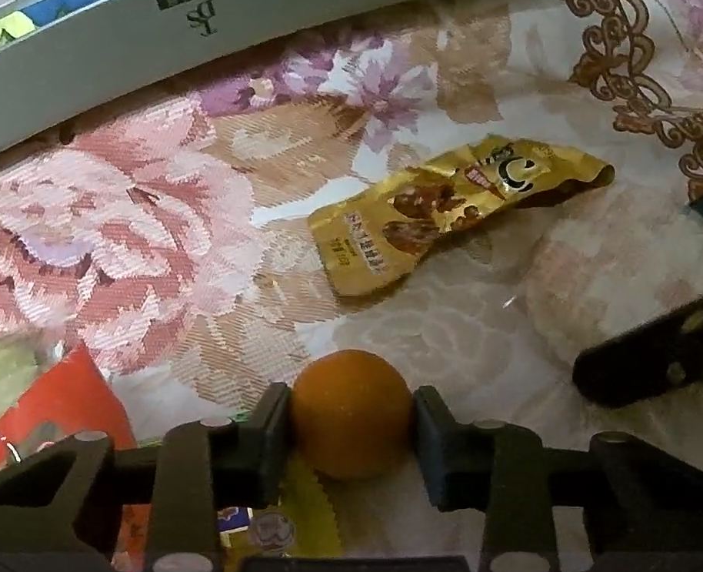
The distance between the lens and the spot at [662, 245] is 6.4 inches.
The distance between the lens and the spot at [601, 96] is 9.2 inches.
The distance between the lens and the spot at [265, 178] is 8.7 inches.
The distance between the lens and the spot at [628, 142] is 8.5 inches.
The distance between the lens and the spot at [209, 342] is 7.5 inches.
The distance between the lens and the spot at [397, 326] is 7.3 inches.
